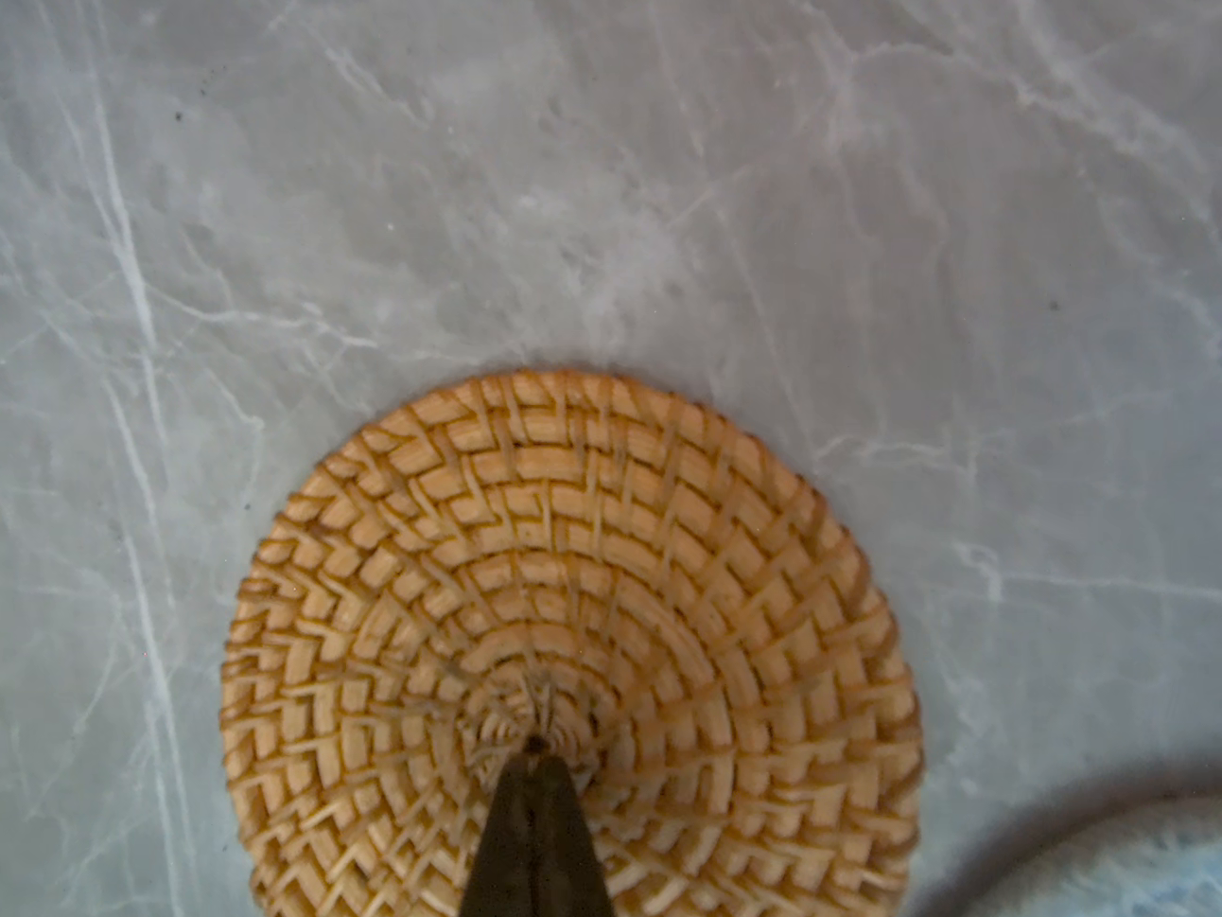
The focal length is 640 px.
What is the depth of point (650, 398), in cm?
9.5
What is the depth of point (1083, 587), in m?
0.090
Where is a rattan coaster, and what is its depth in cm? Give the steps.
Location: (554, 558)
Edges: (224, 689), (912, 689)
Size in pixels = 912 - 224 = 688 px
Physical size ≈ 10.5 cm
Depth = focal length · physical size / size in pixels = 640 · 10.5 / 688 = 9.8 cm
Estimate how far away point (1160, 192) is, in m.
0.087
